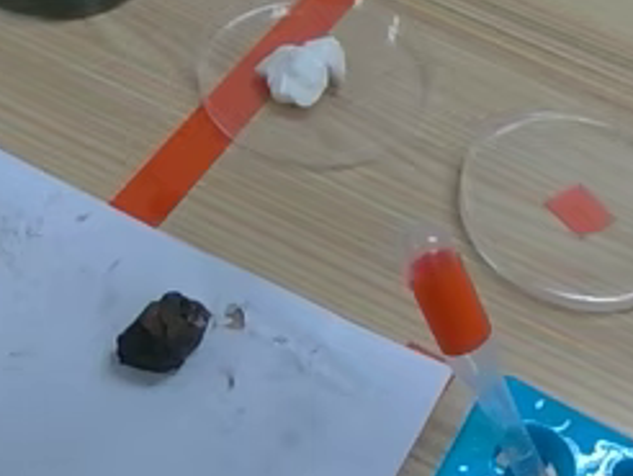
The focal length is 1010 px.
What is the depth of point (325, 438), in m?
0.310
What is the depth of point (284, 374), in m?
0.321
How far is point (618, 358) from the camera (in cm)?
34.2
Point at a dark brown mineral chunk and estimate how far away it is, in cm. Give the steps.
Position in the image: (171, 325)
Edge pixels: (132, 367), (196, 303)
Apparent size = √((196 - 132)² + (367 - 303)²) = 91 px
Real size ≈ 2.7 cm
Depth = focal length × real size / apparent size = 1010 × 2.7 / 91 = 30.0 cm
